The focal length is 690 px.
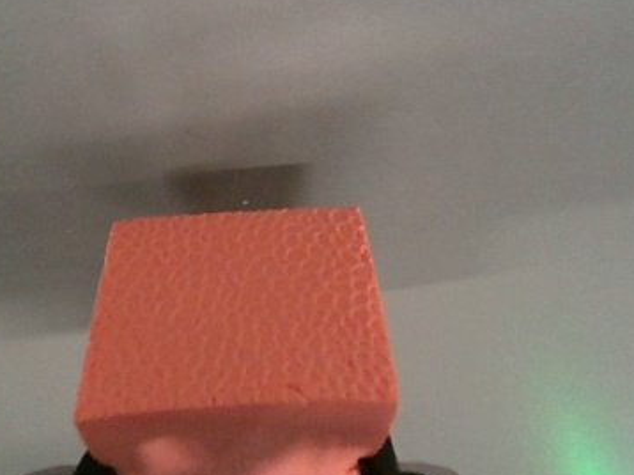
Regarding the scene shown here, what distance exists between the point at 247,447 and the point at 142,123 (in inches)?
3.59

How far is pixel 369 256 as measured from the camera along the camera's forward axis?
144mm

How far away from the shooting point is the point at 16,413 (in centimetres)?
27.5

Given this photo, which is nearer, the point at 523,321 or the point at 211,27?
the point at 211,27

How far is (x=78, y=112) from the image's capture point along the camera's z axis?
17.3 cm

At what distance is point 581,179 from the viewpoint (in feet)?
0.713

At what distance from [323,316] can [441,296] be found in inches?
5.05

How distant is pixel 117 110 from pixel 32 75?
0.88 inches

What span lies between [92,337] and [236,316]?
0.027 m

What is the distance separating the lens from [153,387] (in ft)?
0.402

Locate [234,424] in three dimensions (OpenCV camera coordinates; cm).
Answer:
(-1.5, 3.3, 12.3)

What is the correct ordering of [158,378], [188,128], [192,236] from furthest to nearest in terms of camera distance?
1. [188,128]
2. [192,236]
3. [158,378]

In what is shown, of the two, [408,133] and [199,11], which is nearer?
[199,11]

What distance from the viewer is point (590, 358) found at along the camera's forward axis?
0.994 feet

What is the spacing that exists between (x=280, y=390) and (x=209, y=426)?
1.4 cm

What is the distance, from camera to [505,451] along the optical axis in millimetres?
360

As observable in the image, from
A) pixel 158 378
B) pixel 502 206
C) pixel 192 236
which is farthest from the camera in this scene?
pixel 502 206

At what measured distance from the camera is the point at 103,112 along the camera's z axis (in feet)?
0.570

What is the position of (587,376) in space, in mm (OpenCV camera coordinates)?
(119, 61, 313)

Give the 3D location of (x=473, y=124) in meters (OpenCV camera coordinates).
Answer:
(0.044, -0.032, 0.194)

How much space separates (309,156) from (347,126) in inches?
0.57

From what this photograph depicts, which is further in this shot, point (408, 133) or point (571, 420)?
point (571, 420)

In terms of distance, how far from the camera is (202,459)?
5.03 inches
